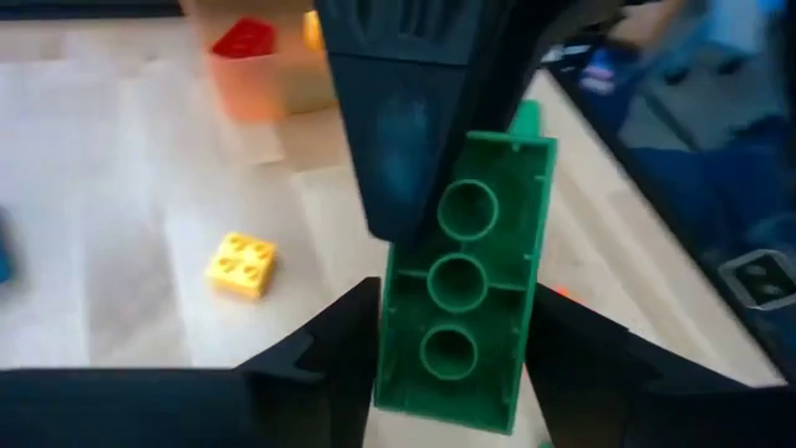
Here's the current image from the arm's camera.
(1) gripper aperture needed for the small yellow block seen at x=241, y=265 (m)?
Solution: 0.037
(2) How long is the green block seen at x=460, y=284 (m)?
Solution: 0.065
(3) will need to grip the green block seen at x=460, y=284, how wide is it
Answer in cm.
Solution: 3.2
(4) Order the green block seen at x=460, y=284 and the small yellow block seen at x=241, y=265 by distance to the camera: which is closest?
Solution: green block
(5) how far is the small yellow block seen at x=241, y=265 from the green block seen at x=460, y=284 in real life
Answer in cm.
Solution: 20.2
